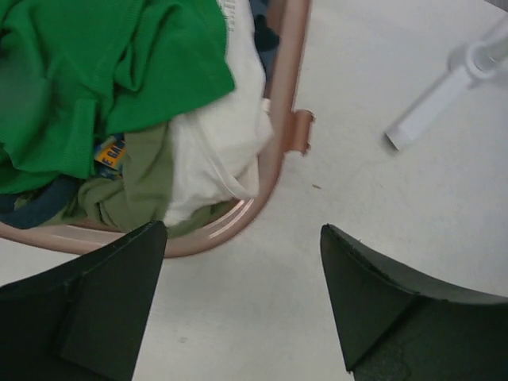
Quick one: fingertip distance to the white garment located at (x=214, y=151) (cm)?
10.2 centimeters.
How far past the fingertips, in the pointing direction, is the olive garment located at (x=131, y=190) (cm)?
5.4 centimeters.
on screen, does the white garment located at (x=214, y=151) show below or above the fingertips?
Above.
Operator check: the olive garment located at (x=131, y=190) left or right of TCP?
Left.
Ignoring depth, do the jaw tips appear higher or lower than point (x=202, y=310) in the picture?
Higher.
